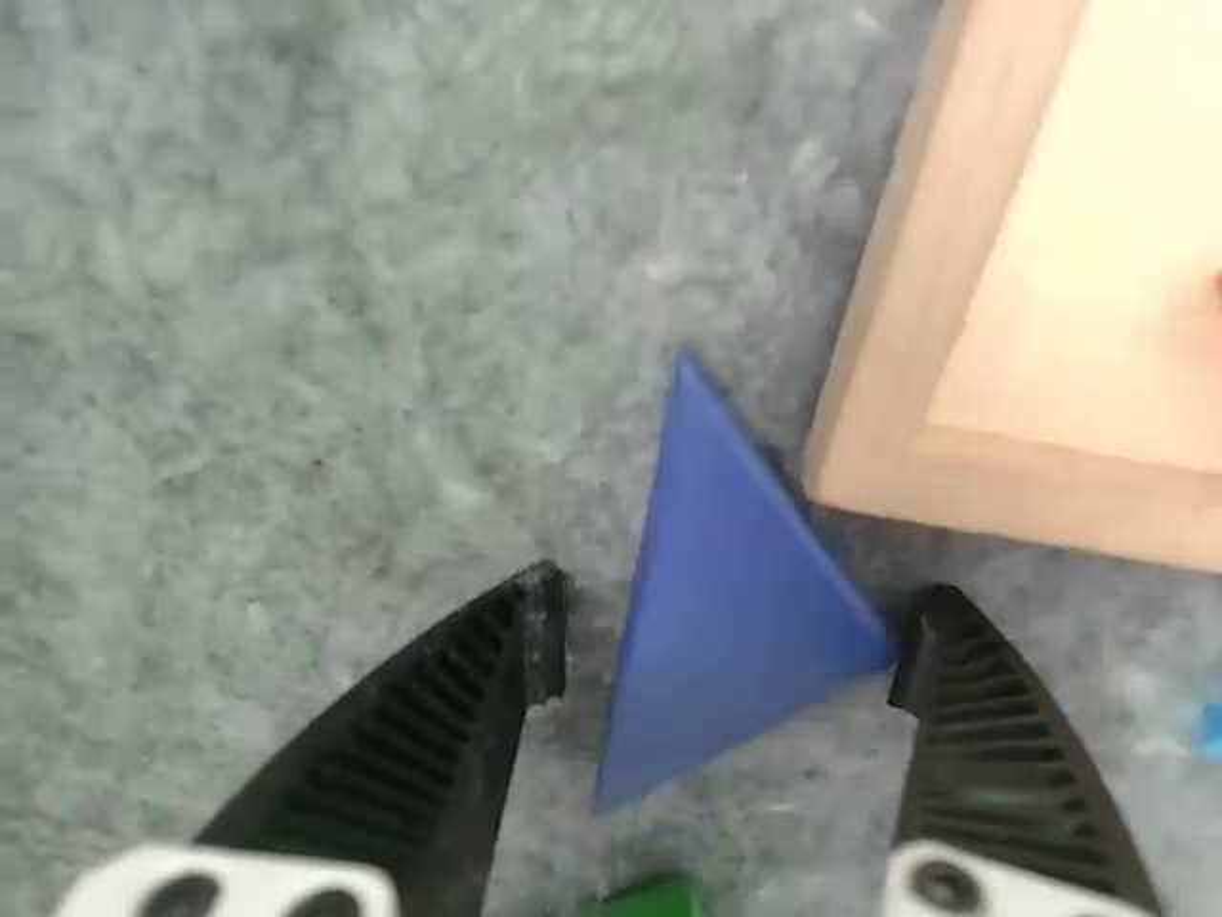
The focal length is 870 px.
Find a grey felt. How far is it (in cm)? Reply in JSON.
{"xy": [358, 268], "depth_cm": 9.9}
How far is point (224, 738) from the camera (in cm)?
13.0
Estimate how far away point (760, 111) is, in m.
0.093
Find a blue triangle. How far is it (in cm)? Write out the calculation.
Position in the image: (749, 625)
Opposite edges: (635, 580), (886, 630)
Apparent size = √((886 − 635)² + (630 − 580)²) = 256 px
True size ≈ 3.6 cm
Depth = focal length × true size / apparent size = 870 × 3.6 / 256 = 12.2 cm
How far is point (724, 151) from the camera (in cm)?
9.5
